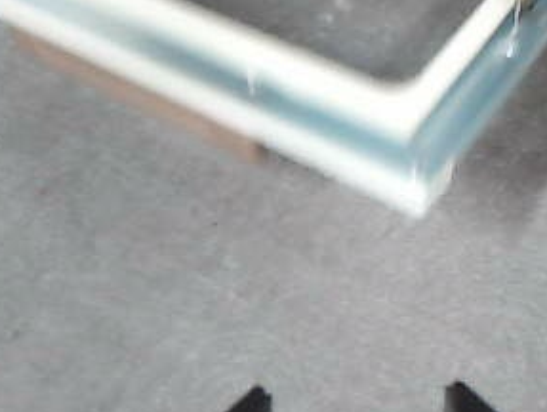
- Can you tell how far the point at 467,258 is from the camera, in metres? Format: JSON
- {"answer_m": 0.354}
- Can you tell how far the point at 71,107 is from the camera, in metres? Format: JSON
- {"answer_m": 0.436}
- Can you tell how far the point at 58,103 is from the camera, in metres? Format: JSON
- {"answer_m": 0.439}
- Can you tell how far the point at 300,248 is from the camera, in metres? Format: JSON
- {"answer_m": 0.374}
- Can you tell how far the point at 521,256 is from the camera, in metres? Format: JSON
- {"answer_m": 0.349}
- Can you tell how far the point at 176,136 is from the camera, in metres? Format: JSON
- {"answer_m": 0.415}
